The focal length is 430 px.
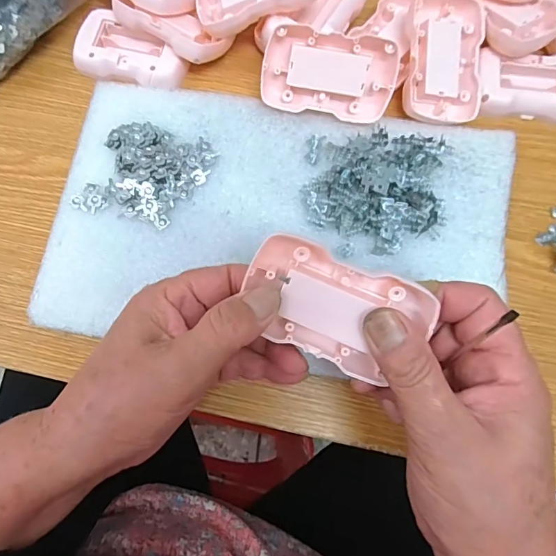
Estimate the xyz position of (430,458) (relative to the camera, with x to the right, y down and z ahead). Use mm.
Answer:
(62, 75, 193)

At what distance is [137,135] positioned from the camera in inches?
11.63

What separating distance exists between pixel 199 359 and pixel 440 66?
0.878 feet

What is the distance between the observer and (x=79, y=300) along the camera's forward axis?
0.272 m

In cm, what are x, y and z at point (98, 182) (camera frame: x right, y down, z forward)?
(-12.7, -6.8, 28.9)

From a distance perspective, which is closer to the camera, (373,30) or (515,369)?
(515,369)

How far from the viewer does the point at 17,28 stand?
0.284 metres

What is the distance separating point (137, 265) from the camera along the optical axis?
0.923ft

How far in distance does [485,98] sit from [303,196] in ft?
0.495

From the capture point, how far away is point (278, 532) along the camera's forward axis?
0.357 m

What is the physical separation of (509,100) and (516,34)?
0.148ft

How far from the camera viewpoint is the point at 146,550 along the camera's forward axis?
0.296 metres

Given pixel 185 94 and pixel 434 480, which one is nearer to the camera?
pixel 434 480

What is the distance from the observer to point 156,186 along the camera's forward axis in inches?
11.34

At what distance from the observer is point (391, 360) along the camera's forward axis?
20.2 centimetres

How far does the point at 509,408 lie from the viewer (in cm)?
19.9

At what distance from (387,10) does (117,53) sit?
0.695ft

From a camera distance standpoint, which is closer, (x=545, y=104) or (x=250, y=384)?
(x=250, y=384)

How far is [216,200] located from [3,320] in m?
0.168

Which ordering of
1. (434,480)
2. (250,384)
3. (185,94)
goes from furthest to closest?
1. (185,94)
2. (250,384)
3. (434,480)

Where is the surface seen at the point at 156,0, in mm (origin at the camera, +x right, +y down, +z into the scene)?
(-86, -195, 287)

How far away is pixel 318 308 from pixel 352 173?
0.386 ft

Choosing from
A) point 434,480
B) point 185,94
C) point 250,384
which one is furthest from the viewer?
point 185,94
